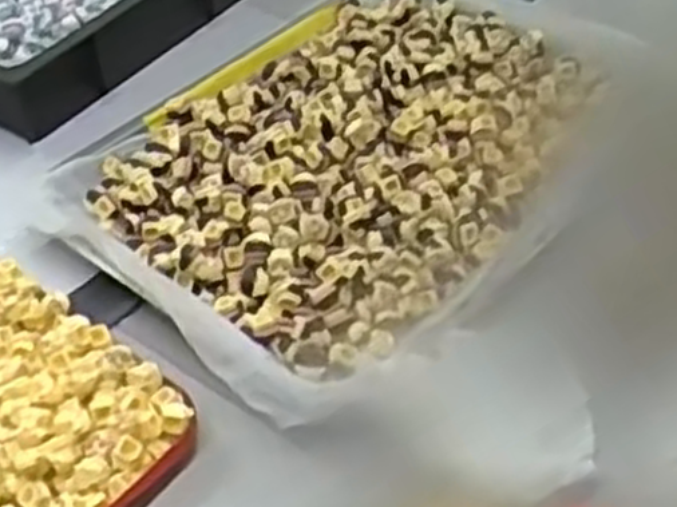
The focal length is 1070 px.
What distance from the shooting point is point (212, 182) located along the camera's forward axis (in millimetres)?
625

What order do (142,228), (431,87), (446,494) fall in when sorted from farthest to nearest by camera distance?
(431,87) → (142,228) → (446,494)

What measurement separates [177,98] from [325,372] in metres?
0.25

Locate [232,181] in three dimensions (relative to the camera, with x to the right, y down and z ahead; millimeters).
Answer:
(-62, -42, 627)

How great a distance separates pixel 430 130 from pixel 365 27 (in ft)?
0.37

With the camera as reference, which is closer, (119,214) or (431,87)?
(119,214)

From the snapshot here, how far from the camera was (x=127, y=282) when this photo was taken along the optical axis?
0.57 m

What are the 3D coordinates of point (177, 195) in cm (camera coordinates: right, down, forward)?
(-9.3, -3.3, 61.3)

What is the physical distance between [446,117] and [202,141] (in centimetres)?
15.4

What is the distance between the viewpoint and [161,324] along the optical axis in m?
0.56

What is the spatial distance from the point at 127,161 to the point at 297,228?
13.3 cm

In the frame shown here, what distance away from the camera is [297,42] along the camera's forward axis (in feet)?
2.47

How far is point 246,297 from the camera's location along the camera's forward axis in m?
0.57

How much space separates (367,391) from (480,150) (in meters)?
0.21

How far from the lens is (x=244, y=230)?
1.953 ft

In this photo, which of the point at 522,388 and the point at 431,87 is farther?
the point at 431,87

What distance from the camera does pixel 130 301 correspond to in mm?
581

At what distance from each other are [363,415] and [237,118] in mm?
247

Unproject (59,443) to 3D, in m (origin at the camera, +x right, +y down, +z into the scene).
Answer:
(-0.128, 0.087, 0.484)

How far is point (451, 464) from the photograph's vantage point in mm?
481

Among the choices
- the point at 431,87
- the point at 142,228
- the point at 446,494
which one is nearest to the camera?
the point at 446,494

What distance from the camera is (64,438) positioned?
1.599ft

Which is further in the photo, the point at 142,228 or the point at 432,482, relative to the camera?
the point at 142,228
